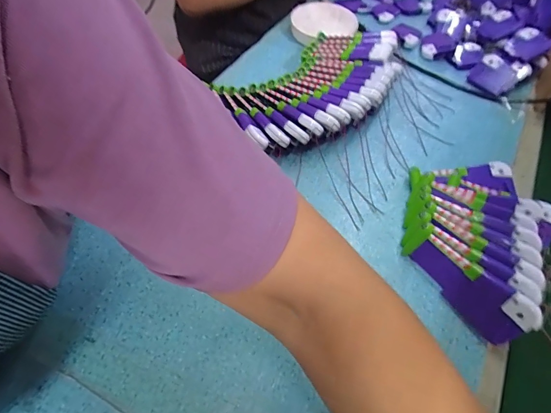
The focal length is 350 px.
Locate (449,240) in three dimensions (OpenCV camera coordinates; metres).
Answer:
(0.167, 0.033, 0.333)

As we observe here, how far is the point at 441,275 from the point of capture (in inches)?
13.29

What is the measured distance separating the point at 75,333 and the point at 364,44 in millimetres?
499

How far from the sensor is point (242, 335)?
307 millimetres

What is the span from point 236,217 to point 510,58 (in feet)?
1.951

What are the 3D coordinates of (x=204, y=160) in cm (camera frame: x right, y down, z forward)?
(-3.2, -2.1, 15.7)

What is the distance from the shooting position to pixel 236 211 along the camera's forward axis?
164mm

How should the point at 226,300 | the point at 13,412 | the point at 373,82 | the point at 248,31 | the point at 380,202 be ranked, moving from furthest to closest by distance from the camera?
the point at 248,31, the point at 373,82, the point at 380,202, the point at 13,412, the point at 226,300

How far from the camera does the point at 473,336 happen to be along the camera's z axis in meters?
0.323

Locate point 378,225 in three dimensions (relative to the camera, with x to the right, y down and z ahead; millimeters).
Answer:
(115, 22, 389)

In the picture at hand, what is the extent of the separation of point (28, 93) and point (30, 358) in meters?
0.254

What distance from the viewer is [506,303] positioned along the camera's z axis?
294mm

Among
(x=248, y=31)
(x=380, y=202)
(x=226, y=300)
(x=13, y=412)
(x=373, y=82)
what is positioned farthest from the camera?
(x=248, y=31)

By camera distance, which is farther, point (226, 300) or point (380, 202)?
point (380, 202)

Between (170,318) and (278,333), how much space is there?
0.139 meters

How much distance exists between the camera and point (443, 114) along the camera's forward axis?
497 mm

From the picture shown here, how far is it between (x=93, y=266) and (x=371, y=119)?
1.249 ft

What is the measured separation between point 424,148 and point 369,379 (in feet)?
1.175

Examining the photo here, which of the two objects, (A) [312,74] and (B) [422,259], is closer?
(B) [422,259]

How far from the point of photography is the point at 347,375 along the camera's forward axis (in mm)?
183

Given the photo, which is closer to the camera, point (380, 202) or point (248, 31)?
point (380, 202)

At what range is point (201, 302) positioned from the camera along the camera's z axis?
1.054 feet

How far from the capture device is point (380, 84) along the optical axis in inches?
17.65
